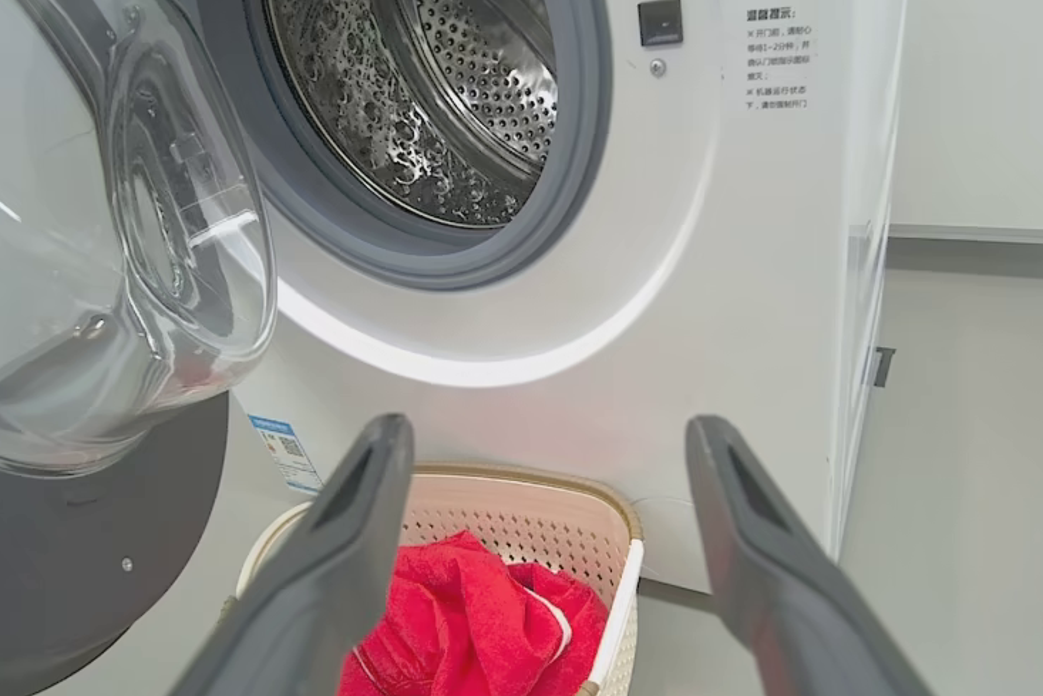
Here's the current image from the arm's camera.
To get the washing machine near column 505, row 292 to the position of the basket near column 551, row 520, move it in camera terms 0.040 m right, 0.192 m down and 0.082 m forward.
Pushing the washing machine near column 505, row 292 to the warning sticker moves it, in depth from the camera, closer
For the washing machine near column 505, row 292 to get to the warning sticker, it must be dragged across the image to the right.
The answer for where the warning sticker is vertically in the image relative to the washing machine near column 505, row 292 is up.
